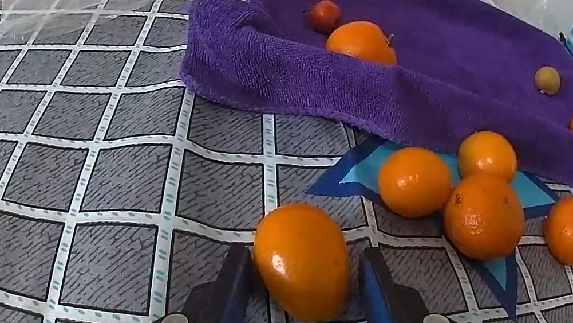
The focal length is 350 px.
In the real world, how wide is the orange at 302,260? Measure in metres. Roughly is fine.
Something like 0.03 m.
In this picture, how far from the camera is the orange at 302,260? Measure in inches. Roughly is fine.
4 in, roughly.
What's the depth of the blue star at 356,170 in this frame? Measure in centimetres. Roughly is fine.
I'd estimate 16 cm.
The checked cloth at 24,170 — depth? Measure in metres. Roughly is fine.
0.12 m from the camera.
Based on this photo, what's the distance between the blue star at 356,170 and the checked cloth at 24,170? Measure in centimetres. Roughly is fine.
Best guess: 16 cm.
